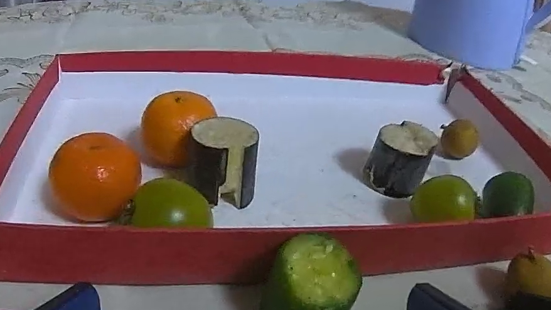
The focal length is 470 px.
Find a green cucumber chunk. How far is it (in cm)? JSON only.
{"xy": [315, 280], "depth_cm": 15.8}
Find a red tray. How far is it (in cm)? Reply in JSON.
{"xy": [307, 102], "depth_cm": 34.1}
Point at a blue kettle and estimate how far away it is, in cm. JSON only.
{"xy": [475, 0], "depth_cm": 47.4}
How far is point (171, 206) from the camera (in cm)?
18.4
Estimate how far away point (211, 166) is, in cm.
21.7
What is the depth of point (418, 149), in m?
0.245
